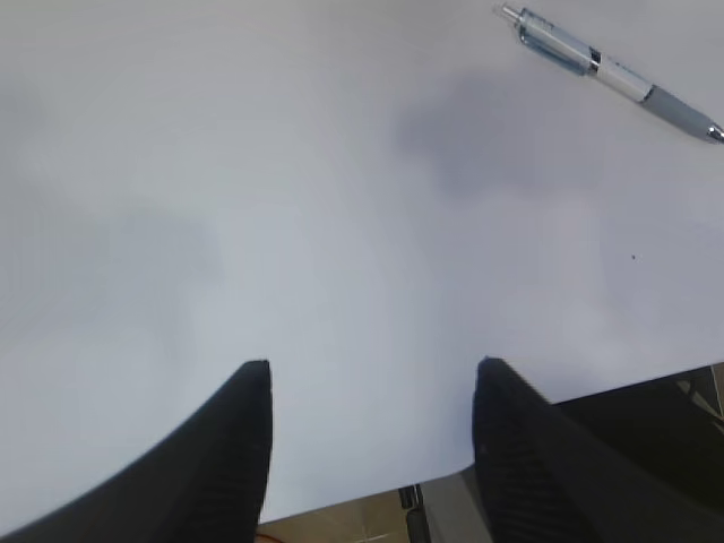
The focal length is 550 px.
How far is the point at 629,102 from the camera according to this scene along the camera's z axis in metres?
0.322

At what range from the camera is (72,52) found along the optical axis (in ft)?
1.053

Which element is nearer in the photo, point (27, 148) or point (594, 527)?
point (594, 527)

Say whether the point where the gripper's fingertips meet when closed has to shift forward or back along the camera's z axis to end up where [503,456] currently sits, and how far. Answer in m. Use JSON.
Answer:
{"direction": "back", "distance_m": 0.023}

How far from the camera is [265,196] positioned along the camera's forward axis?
0.320 m

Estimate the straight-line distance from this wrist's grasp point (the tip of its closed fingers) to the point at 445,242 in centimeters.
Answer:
20.8

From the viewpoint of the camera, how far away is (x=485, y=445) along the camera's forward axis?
10.8cm

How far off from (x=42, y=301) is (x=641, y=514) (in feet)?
1.091

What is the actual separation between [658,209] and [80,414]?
34.9cm

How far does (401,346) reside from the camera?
1.048 feet

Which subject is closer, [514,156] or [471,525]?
[514,156]

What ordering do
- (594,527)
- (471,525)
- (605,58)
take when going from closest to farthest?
(594,527)
(605,58)
(471,525)

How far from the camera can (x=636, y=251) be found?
321mm

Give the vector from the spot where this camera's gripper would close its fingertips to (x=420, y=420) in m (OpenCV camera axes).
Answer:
(0.030, 0.064, 0.199)

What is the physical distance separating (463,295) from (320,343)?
0.283 feet

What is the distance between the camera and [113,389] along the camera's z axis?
31.9 centimetres

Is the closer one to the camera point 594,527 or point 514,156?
point 594,527

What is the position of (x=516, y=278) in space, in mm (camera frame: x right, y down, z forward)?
(88, 14, 320)

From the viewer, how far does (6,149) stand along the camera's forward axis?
321 mm

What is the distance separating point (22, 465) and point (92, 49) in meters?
0.240

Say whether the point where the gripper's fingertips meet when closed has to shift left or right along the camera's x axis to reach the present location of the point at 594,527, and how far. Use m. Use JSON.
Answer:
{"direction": "right", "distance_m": 0.024}

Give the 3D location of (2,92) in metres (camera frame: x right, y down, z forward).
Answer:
(-0.206, -0.092, 0.321)

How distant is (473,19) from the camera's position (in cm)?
32.1

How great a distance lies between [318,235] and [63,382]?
0.547 feet

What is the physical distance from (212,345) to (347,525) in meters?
0.933

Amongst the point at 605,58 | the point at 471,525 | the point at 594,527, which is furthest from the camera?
the point at 471,525

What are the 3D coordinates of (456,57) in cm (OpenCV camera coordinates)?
(5.4, -11.3, 32.1)
